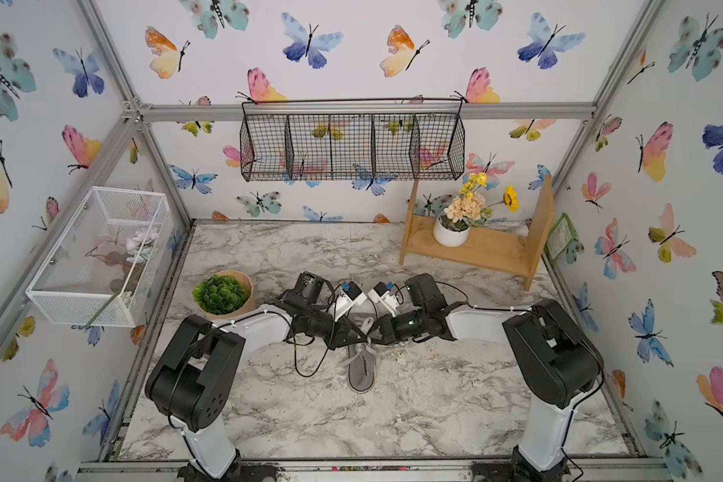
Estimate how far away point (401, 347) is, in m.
0.952
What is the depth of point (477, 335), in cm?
65.6
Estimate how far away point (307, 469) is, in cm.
78.2
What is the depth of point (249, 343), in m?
0.572
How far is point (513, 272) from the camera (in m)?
1.032
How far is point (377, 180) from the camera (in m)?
1.147
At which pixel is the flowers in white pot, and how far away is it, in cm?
(468, 209), 92.2 cm
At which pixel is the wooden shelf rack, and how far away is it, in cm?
(517, 251), 106.2 cm
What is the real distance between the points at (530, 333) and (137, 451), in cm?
82.7
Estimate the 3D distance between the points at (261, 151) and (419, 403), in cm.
77.1
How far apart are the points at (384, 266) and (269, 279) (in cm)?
34.4
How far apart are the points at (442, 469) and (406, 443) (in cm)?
8.7
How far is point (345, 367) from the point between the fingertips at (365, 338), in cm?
9.7
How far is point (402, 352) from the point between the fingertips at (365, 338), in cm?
13.1
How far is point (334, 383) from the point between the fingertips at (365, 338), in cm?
13.7
